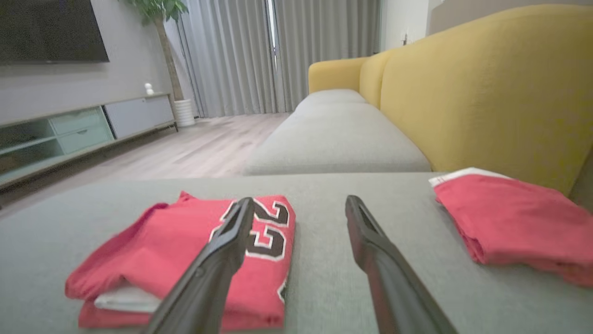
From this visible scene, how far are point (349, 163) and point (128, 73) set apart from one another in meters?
3.105

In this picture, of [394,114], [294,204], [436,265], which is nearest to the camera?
[436,265]

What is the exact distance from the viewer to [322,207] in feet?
1.116

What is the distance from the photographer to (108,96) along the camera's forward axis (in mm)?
2336

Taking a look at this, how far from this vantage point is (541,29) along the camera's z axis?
0.401 m

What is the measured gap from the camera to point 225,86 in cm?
364.7

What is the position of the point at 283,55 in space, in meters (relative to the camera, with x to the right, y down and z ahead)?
(-0.193, -1.895, 3.327)

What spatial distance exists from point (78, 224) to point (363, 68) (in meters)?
2.419

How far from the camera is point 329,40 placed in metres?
3.146

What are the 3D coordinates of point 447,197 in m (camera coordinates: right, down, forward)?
(0.197, 0.016, 0.295)

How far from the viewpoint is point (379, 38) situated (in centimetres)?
300.1

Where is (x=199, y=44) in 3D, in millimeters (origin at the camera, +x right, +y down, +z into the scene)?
(-1479, -2141, 3429)

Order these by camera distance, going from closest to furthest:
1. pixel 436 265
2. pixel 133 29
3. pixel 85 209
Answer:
pixel 436 265 < pixel 85 209 < pixel 133 29

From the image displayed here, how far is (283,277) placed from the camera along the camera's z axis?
0.670 ft

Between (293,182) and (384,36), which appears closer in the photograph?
(293,182)

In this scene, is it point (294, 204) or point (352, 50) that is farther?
point (352, 50)

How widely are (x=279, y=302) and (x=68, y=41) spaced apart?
2924 millimetres

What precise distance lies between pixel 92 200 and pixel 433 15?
6.236ft

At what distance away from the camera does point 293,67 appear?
11.045ft

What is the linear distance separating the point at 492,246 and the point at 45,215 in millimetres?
680

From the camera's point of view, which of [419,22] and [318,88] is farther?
[318,88]

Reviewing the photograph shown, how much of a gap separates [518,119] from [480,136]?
75mm

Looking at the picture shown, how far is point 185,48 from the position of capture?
3480 millimetres
